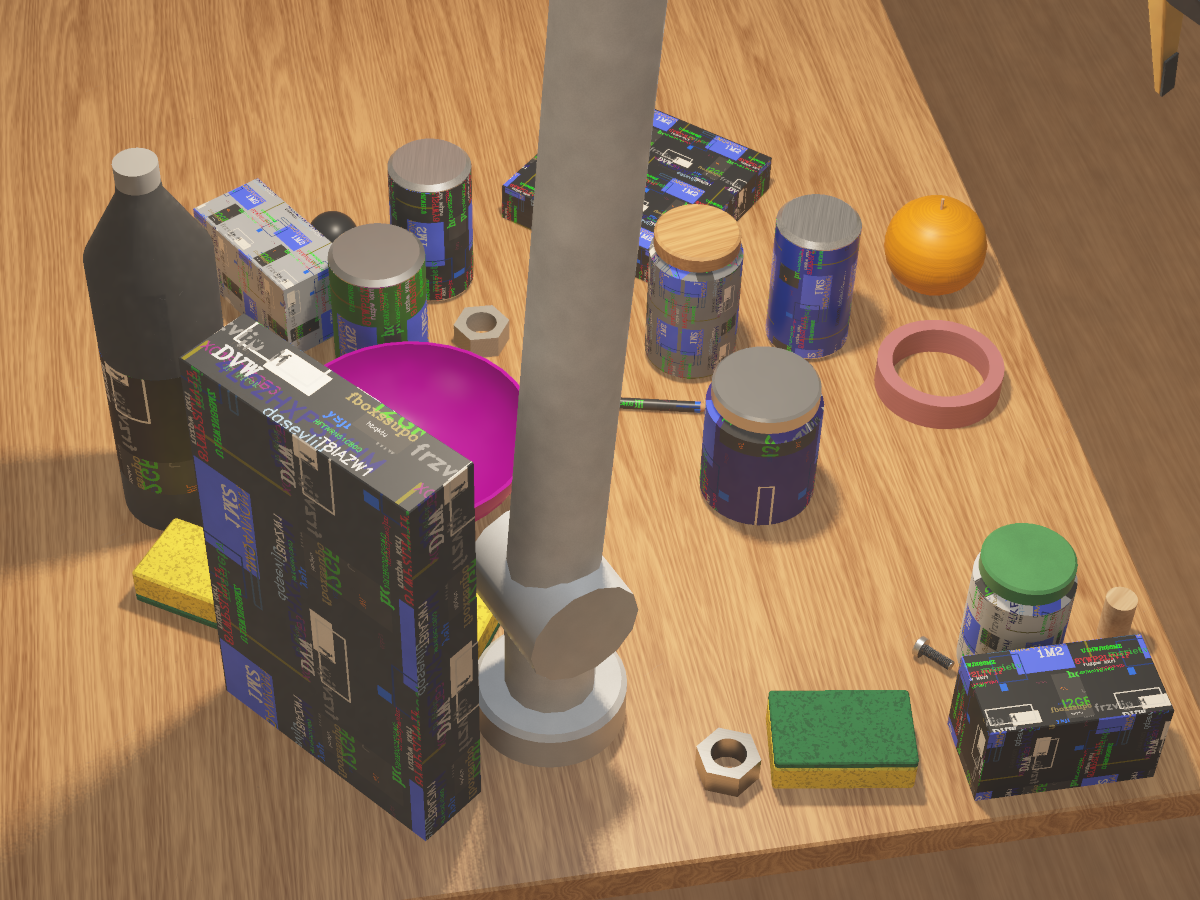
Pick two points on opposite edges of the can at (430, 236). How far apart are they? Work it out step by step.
Real span ≈ 13.2 cm
Endpoints: (428, 139), (432, 301)
Apparent span = √((432 - 428)² + (301 - 139)²) = 162 px
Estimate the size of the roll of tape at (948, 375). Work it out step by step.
Real span ≈ 9.8 cm
Endpoints: (876, 365), (1001, 383)
Apparent span = √((1001 - 876)² + (383 - 365)²) = 126 px
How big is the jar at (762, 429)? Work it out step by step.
Real span ≈ 13.2 cm
Endpoints: (755, 524), (769, 347)
Apparent span = √((769 - 755)² + (524 - 347)²) = 178 px
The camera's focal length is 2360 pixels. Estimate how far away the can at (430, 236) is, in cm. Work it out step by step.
Distance = focal length · real span / apparent span = 2360 · 13.2 / 162 = 192.3 cm
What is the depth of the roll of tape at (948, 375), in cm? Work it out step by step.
Distance = focal length · real span / apparent span = 2360 · 9.8 / 126 = 183.6 cm
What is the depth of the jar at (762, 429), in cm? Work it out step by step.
Distance = focal length · real span / apparent span = 2360 · 13.2 / 178 = 175.0 cm
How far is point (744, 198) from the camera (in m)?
1.987
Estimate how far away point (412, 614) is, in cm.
138.4
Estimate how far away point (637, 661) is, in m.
1.658
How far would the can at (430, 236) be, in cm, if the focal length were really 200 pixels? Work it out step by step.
Distance = focal length · real span / apparent span = 200 · 13.2 / 162 = 16.3 cm
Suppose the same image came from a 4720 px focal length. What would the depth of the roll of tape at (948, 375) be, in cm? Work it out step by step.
Distance = focal length · real span / apparent span = 4720 · 9.8 / 126 = 367.1 cm
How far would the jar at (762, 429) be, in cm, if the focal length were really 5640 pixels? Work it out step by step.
Distance = focal length · real span / apparent span = 5640 · 13.2 / 178 = 418.2 cm
